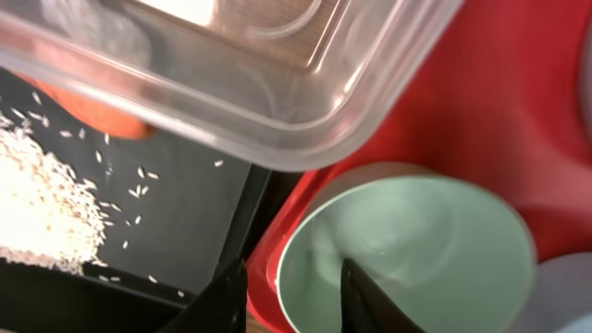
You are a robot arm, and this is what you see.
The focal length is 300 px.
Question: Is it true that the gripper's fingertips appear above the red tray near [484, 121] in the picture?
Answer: no

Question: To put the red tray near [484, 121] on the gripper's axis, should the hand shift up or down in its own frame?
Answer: up

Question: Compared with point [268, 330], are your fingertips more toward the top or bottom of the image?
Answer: top

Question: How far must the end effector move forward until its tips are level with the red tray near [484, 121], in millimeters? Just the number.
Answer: 80

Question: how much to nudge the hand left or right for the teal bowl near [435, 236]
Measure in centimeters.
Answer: 8.3 right

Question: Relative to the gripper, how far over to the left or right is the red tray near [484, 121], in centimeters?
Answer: 9.9 right

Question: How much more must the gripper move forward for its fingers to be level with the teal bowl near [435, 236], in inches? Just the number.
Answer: 2.8

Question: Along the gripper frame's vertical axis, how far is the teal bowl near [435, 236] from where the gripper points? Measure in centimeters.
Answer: 4.3 down

